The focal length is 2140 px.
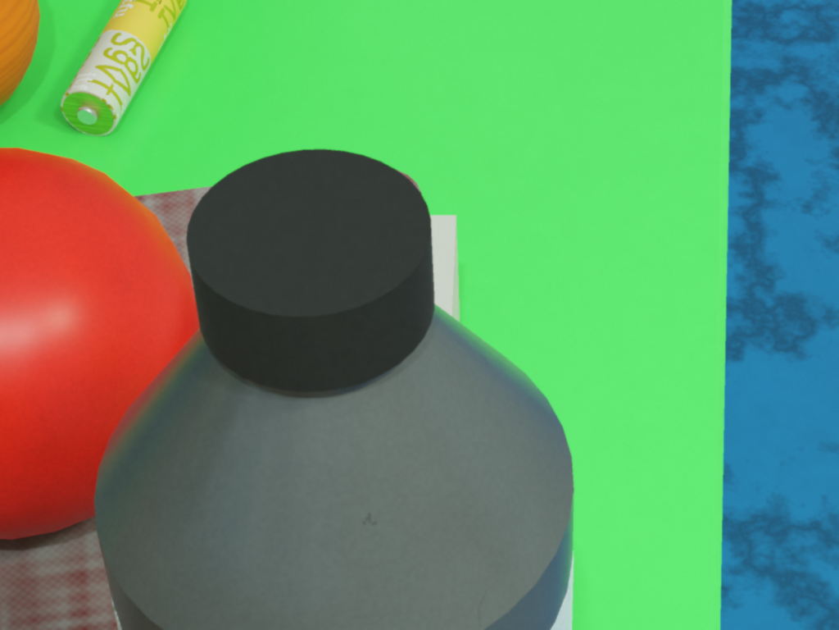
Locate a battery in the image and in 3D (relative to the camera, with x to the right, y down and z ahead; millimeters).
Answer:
(118, 64), at (-72, -60, 514)

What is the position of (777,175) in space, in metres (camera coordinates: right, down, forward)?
(0.278, -0.108, 1.663)

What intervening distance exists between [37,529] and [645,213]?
0.162m

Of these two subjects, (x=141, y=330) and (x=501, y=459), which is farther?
(x=141, y=330)

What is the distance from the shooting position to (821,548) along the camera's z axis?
55.28 inches

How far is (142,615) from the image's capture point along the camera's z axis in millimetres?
281

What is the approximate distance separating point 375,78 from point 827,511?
96.1 cm

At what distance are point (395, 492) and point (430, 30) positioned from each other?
28.7cm

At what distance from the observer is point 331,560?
0.268 m

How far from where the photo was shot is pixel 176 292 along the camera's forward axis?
1.326ft

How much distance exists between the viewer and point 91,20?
548mm

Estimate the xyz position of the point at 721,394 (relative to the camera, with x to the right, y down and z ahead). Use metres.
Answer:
(0.064, 0.017, 0.451)

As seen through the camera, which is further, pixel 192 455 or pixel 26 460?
pixel 26 460

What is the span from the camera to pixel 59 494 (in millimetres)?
394

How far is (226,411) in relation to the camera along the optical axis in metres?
0.269

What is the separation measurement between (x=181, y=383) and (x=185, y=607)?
0.094ft

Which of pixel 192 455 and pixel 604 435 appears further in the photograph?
pixel 604 435

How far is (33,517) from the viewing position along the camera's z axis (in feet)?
1.307
